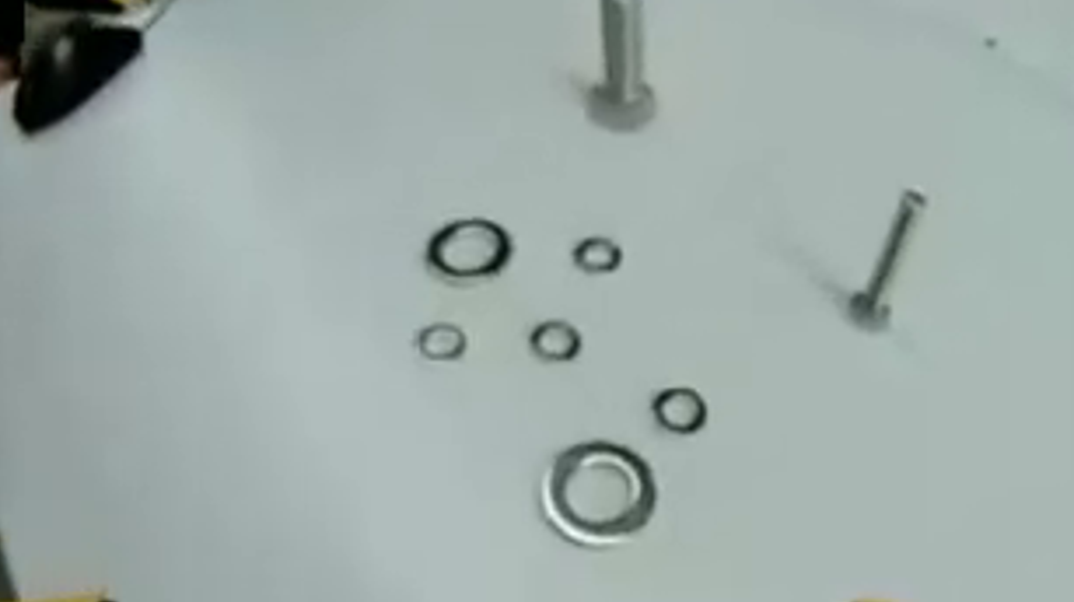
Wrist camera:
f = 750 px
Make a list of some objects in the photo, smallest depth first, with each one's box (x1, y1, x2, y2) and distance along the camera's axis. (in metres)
metal washer: [539, 441, 658, 550], 0.217 m
metal bolt: [850, 189, 927, 329], 0.243 m

